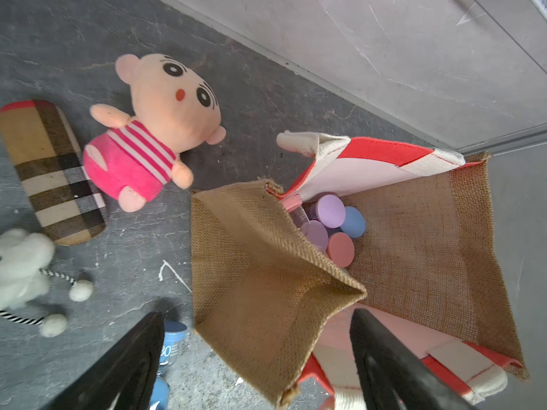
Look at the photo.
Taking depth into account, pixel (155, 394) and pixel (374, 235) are 33.2 centimeters apart.
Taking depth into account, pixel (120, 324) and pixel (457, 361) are 34.6 centimeters apart.
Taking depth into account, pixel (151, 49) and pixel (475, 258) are 47.4 centimeters apart.
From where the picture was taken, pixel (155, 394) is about 26.4 centimeters away.
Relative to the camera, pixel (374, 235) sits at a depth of 33.7 centimeters.
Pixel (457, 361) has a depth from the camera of 20.1 centimeters.
